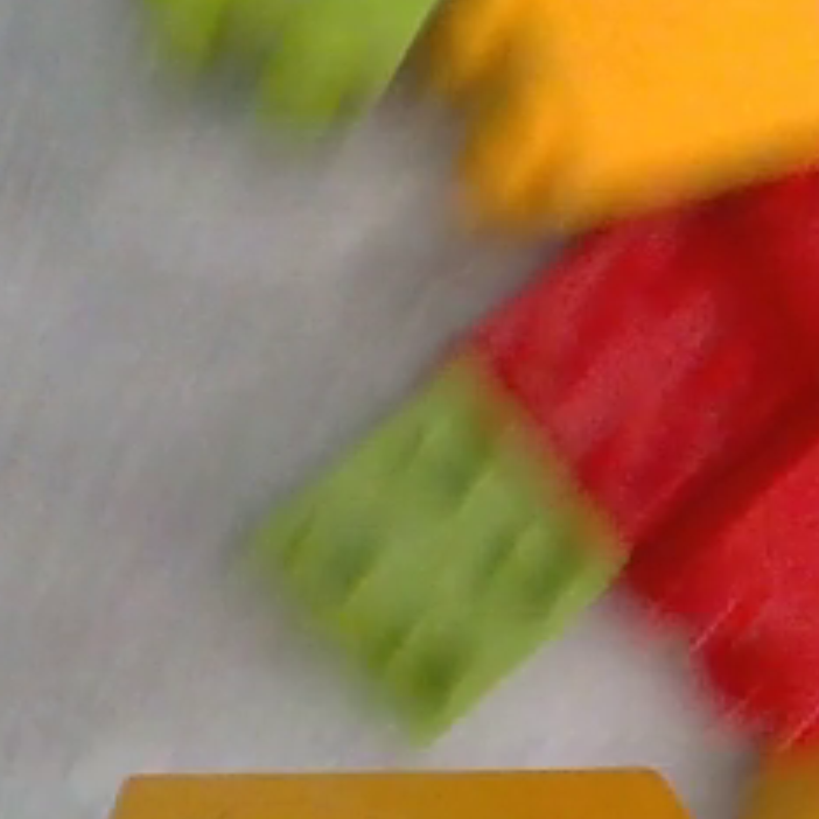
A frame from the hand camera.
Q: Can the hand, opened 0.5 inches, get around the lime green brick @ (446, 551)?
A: Nope
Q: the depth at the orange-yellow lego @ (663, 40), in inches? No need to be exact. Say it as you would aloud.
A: Six inches
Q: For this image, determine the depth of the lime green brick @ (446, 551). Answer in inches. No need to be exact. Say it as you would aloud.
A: Six inches
